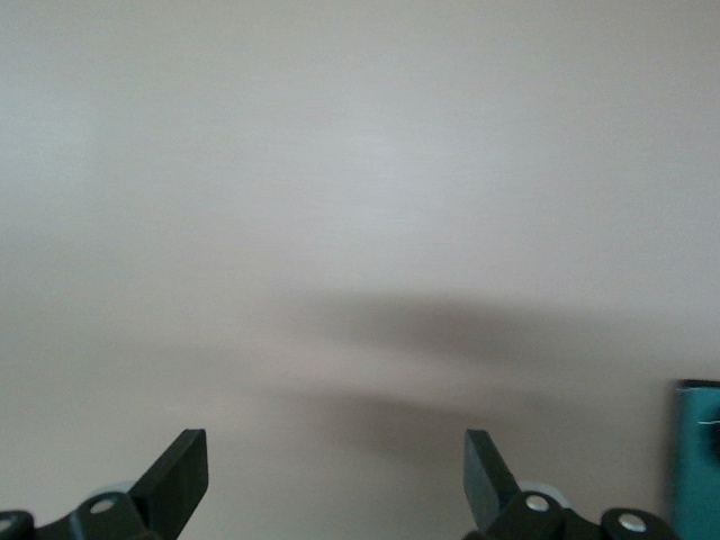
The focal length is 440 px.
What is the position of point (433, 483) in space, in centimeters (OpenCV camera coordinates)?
(4.6, 13.6, 28.4)

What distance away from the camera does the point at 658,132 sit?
244 mm

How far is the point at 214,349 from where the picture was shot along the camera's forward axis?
0.30 metres

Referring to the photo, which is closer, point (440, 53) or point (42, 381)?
point (440, 53)

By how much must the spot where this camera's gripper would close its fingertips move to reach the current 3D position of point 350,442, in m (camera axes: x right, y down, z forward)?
(0.002, 0.050, 0.125)

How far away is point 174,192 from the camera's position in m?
0.29

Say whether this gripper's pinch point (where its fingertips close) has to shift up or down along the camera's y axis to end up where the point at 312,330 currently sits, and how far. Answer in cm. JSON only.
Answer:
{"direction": "up", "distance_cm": 2.6}

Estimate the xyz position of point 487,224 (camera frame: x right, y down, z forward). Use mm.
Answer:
(75, -31, 263)

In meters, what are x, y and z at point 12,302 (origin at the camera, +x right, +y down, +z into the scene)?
(-0.259, 0.020, 0.319)

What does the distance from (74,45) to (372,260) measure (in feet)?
0.82

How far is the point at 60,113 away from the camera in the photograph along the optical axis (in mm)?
299

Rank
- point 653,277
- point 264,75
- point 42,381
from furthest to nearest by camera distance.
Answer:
point 42,381 > point 264,75 > point 653,277

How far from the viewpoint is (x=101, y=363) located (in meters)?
0.31

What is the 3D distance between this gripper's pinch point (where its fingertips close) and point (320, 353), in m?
0.12

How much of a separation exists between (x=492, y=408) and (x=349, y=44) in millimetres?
243

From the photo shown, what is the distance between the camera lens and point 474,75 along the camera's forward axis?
0.26 metres

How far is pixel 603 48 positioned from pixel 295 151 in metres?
0.19

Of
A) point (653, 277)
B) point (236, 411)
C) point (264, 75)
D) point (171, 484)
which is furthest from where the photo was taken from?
point (236, 411)

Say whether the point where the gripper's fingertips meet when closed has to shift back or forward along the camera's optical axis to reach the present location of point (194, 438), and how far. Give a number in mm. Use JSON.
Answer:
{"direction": "back", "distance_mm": 24}

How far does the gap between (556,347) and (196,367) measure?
23.7cm

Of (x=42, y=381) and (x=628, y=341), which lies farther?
(x=42, y=381)

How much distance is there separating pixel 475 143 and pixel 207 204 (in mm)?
176

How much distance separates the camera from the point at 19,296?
0.32 m

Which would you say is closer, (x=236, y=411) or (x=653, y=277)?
(x=653, y=277)

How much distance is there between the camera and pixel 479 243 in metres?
0.27

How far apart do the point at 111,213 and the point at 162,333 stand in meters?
0.09

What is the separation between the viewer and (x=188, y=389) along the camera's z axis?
0.30m
